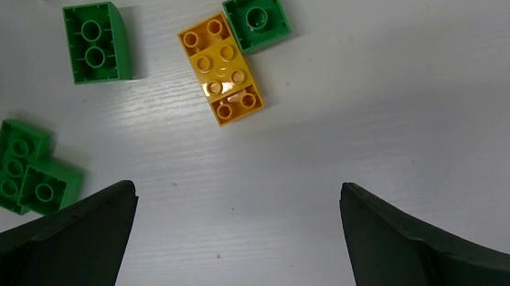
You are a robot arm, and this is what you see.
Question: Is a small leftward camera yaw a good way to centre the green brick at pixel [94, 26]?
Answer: yes

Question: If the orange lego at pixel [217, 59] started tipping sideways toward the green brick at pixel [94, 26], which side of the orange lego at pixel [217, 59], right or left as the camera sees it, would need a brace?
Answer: left

